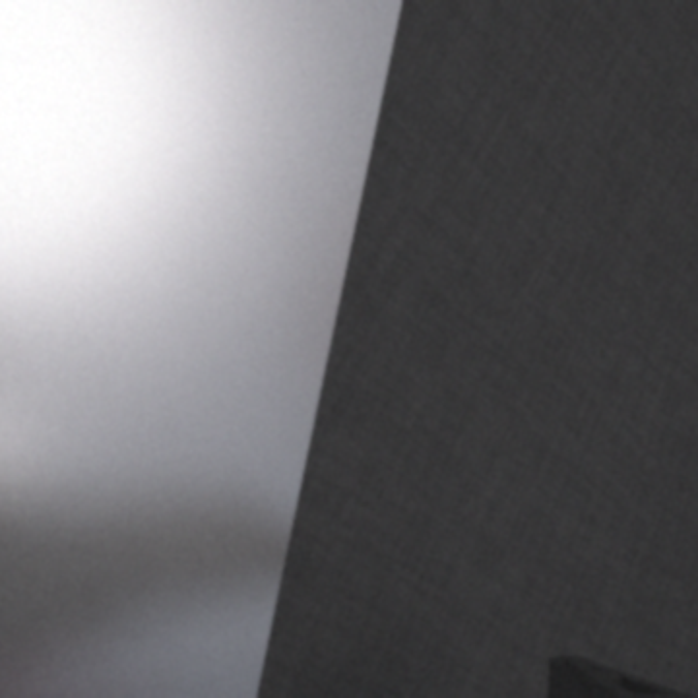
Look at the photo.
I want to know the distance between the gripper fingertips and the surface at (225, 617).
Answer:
0.025 m
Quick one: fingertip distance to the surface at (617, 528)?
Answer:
0.120 m
